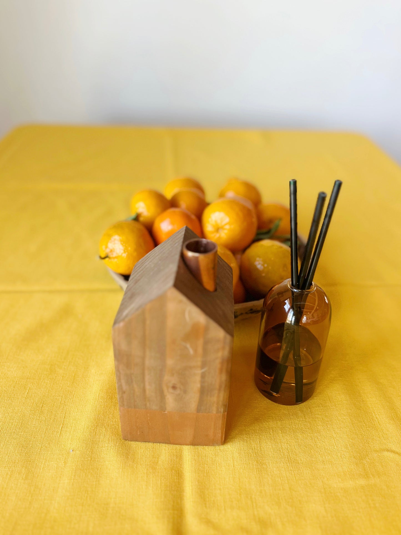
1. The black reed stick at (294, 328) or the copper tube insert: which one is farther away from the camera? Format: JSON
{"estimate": "black reed stick"}
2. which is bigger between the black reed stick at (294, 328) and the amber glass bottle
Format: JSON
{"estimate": "black reed stick"}
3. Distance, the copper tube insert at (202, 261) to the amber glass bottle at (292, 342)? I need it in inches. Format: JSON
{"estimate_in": 5.8}
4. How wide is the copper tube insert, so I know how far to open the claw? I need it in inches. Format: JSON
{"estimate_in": 1.0}
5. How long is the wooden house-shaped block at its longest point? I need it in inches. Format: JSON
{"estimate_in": 6.8}
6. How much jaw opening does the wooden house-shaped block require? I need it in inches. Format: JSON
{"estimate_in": 3.8}
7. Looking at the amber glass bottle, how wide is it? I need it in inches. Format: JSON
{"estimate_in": 2.5}
